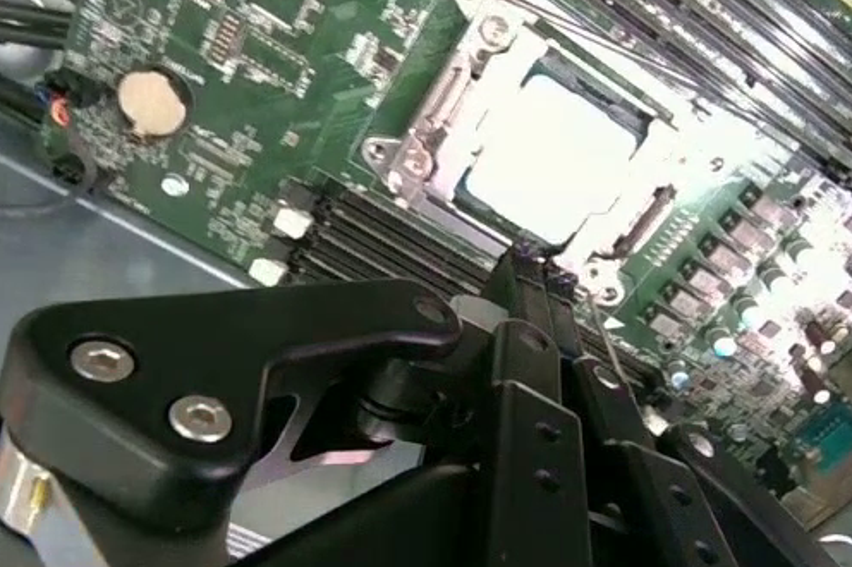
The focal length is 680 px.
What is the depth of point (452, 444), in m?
0.107
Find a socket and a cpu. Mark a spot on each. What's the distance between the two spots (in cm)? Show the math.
Socket: pixel (442, 103), depth ≈ 20.5 cm
Cpu: pixel (550, 148), depth ≈ 20.8 cm
Difference across the image ≈ 3.5 cm
Depth difference = 20.8 − 20.5 = 0.3 cm
Straight-line distance = √(difference across the image² + depth difference²) = √(3.5² + 0.3²) = 3.5 cm
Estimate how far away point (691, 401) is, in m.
0.267
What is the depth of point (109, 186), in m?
0.228
